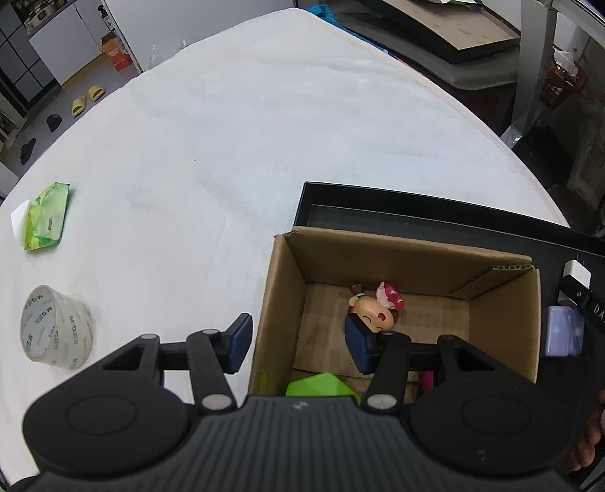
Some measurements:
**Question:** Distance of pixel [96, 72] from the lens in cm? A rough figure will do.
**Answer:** 143 centimeters

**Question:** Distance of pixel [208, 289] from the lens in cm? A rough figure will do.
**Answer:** 24 centimeters

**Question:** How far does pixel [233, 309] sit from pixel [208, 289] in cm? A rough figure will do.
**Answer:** 3 centimeters

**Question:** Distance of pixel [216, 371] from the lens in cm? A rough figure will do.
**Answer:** 7 centimeters

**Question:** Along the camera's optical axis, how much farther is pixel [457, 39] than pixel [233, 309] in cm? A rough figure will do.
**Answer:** 11 centimeters

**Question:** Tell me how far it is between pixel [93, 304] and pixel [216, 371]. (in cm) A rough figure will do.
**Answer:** 27 centimeters

